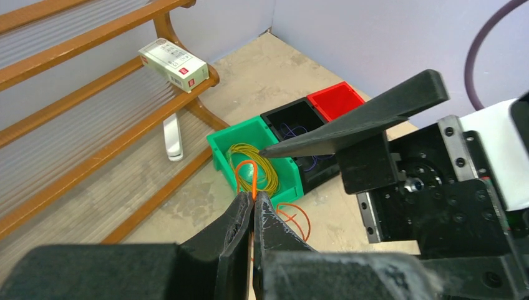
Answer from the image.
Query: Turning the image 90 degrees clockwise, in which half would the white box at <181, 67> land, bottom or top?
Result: top
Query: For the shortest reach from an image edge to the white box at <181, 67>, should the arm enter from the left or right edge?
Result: left
